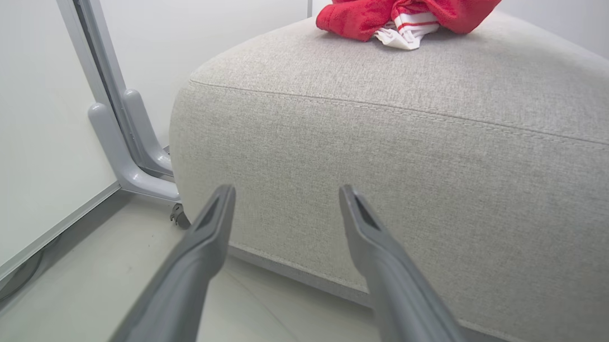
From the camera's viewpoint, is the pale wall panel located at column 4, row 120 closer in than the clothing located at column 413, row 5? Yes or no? no
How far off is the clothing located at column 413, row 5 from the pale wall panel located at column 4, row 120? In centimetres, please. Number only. 55.8
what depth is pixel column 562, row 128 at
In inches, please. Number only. 8.0
